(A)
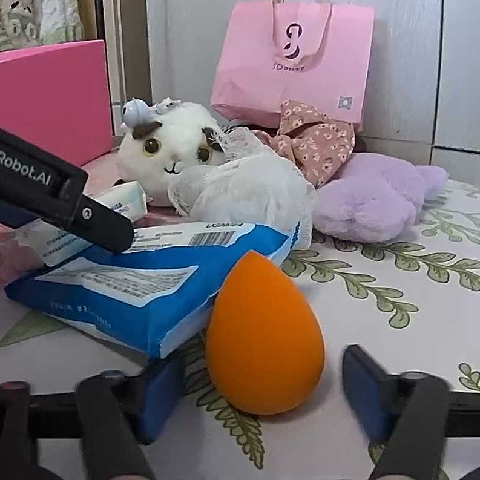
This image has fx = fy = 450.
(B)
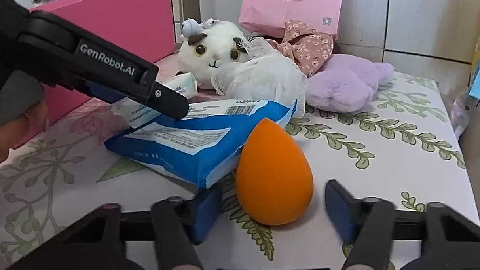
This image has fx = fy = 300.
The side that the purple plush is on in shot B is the right.
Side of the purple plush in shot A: right.
